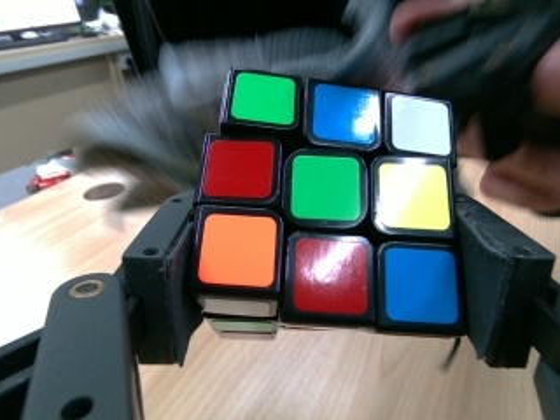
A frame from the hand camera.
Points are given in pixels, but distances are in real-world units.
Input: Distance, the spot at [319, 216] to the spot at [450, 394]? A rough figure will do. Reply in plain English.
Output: The distance from the spot at [319, 216] to the spot at [450, 394] is 18 cm.
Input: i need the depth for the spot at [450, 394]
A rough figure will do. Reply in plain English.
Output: The camera sees the spot at [450, 394] at a depth of 21 cm.
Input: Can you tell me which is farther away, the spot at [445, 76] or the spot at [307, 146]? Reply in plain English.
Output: Of the spot at [445, 76] and the spot at [307, 146], the camera is farther from the spot at [445, 76].
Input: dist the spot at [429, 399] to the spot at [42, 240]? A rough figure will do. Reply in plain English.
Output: The distance from the spot at [429, 399] to the spot at [42, 240] is 37 cm.
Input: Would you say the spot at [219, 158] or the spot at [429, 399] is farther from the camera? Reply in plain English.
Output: Out of the spot at [219, 158] and the spot at [429, 399], the one further from the camera is the spot at [429, 399].
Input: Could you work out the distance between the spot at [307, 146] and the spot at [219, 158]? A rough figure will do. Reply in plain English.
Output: A straight line from the spot at [307, 146] to the spot at [219, 158] would be 2 cm long.
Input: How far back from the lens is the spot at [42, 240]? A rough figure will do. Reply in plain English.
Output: The distance from the camera to the spot at [42, 240] comes out to 38 cm.
